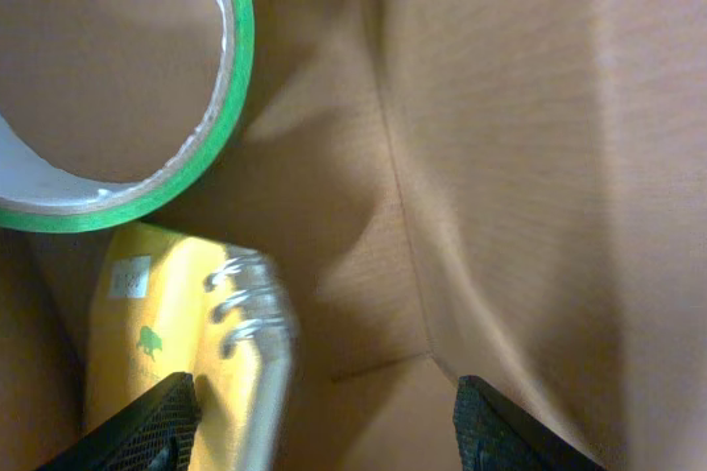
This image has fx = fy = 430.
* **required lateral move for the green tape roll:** left
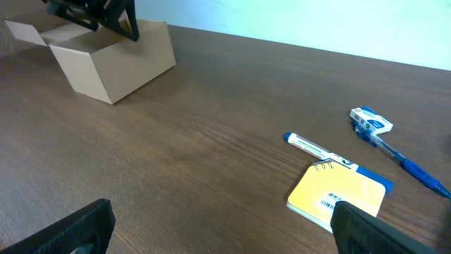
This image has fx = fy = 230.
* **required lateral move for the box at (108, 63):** left
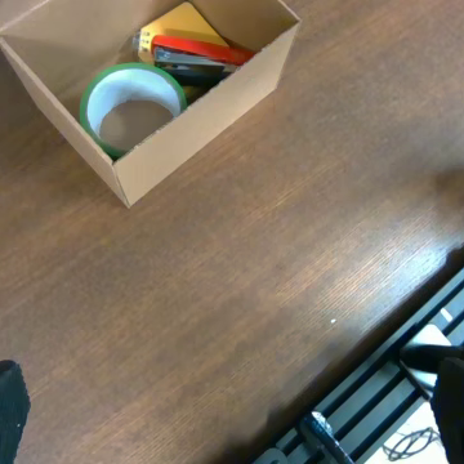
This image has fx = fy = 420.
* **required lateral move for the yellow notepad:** left
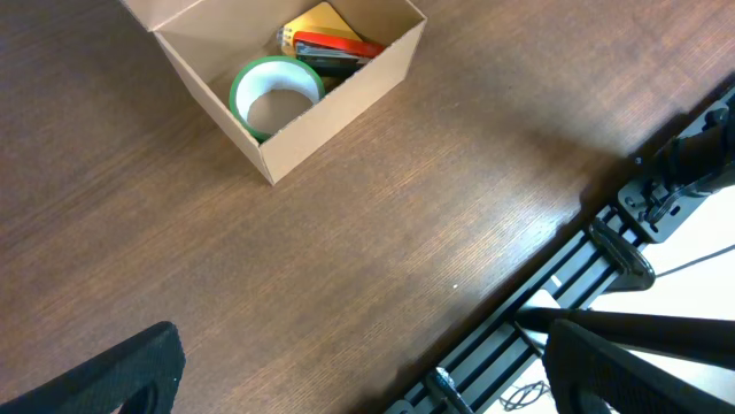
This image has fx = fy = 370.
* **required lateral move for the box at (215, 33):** left
